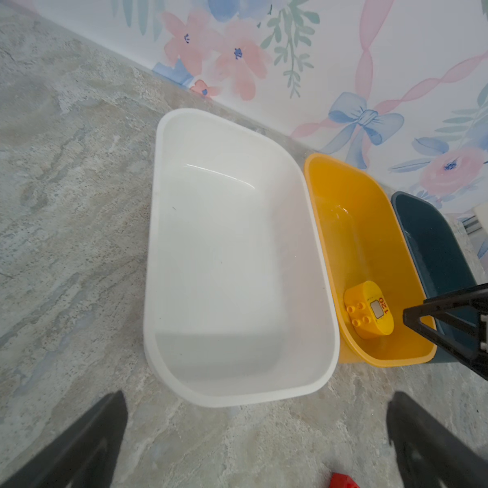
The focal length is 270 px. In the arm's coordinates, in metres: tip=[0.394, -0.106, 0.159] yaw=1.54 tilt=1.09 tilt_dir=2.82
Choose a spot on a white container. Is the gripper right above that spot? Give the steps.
White container: pixel (242, 343)
Going straight down, the gripper lands at: (157, 421)
Gap right in the image ≈ 0.067 m
Gap up in the image ≈ 0.060 m
Image right, in the arm's axes = (cos(yaw), sin(yaw)) = (cos(1.54), sin(1.54)) = (0.031, 1.000)
Image up, in the arm's axes = (-sin(yaw), cos(yaw)) = (-1.000, 0.031)
Move = gap right × image right + gap up × image up = 0.067 × (0.031, 1.000) + 0.060 × (-1.000, 0.031) = (-0.058, 0.069) m
Target = tip + move = (0.394, -0.106) + (-0.058, 0.069) = (0.336, -0.037) m
Length of the move = √((-0.058)² + 0.069²) = 0.090 m
Lined up (within 0.02 m)? 0.090 ≥ 0.02, so no
